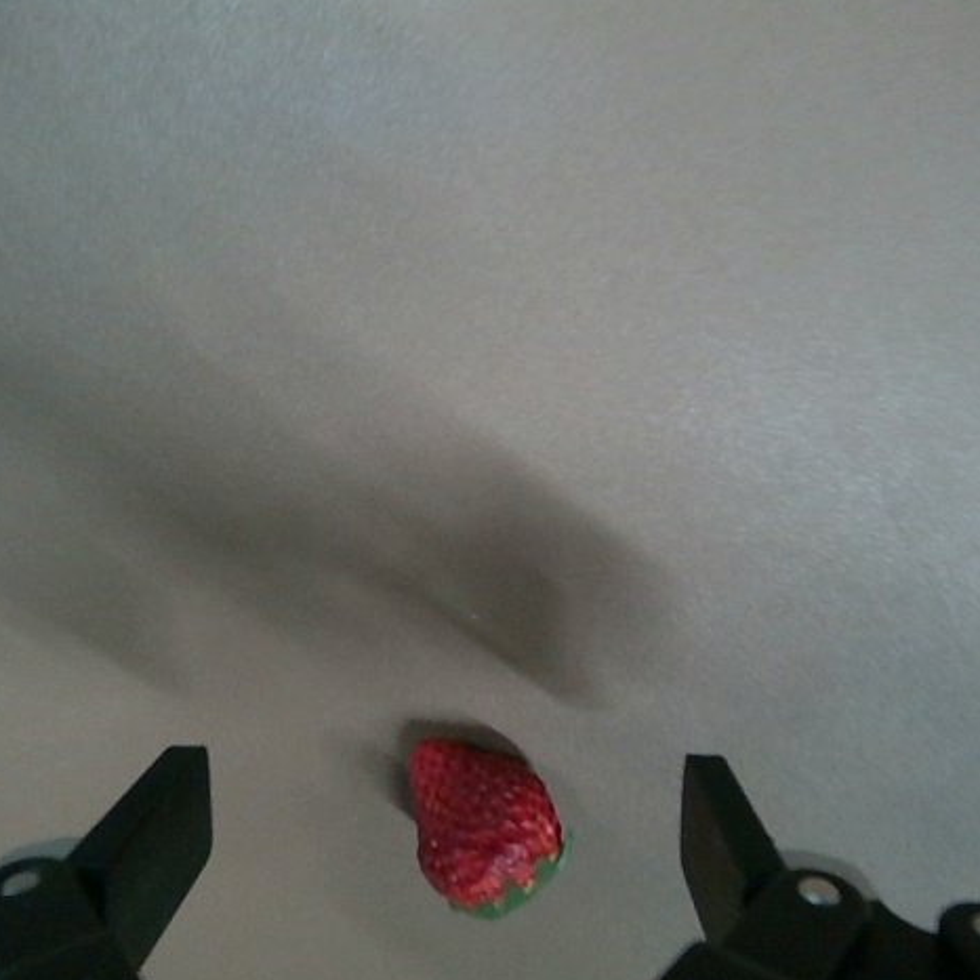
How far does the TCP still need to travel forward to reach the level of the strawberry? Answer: 0.011 meters
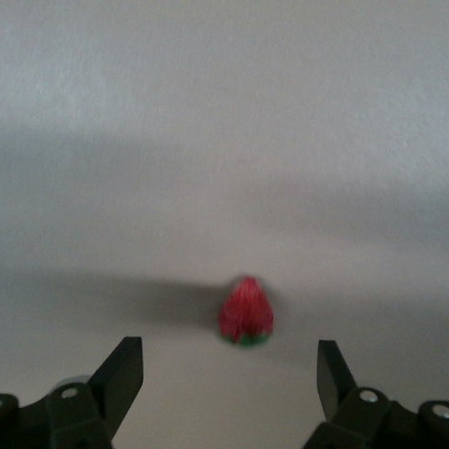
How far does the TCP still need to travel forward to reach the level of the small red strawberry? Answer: 0.044 meters
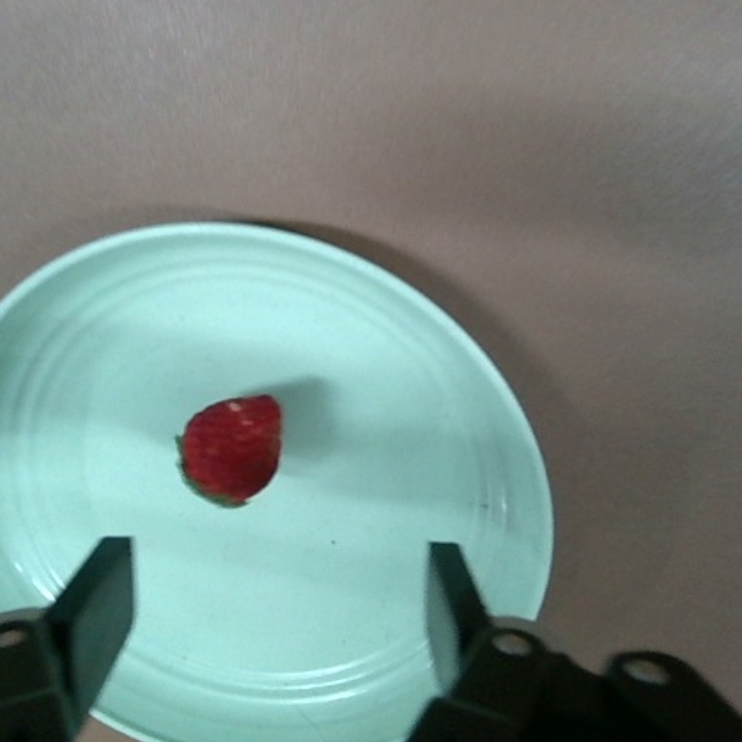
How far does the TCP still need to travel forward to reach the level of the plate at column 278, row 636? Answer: 0.085 meters
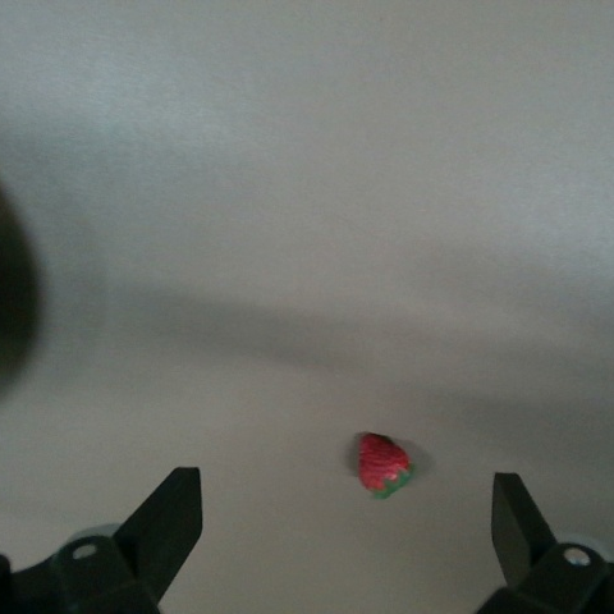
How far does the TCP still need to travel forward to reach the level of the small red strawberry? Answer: 0.123 meters
